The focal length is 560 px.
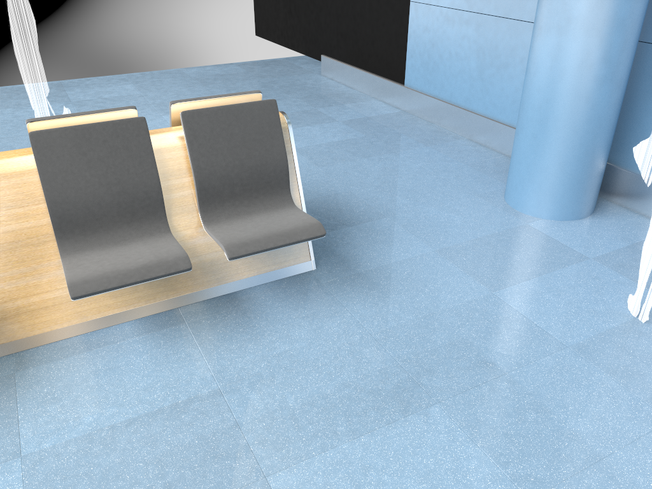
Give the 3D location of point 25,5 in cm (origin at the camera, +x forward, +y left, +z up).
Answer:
(319, 169, 135)

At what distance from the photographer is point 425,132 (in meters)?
5.22

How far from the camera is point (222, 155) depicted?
2.75 m

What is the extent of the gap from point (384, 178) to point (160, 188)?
6.66 ft

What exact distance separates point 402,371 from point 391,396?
0.16m

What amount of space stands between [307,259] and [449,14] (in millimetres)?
3027

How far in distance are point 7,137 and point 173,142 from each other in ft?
10.5

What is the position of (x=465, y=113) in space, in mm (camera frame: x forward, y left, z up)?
(5014, -1235, 1162)

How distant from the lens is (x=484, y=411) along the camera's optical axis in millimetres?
2212

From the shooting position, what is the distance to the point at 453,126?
520 cm

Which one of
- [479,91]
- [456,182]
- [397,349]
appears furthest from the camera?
[479,91]

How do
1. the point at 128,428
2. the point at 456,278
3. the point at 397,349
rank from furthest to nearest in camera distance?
the point at 456,278
the point at 397,349
the point at 128,428

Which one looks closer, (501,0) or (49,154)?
(49,154)

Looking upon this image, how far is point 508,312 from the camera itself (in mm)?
2780

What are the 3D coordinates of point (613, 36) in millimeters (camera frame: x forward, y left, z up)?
(3091, -1574, 1138)

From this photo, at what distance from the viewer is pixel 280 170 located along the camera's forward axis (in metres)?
2.90

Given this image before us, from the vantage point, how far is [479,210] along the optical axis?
3.78m

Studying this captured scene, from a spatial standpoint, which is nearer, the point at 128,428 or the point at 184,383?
the point at 128,428

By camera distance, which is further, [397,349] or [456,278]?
[456,278]

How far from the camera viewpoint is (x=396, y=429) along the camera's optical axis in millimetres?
2133

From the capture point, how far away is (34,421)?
2164mm

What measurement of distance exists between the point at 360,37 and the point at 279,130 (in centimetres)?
452

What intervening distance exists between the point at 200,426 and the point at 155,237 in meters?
0.94
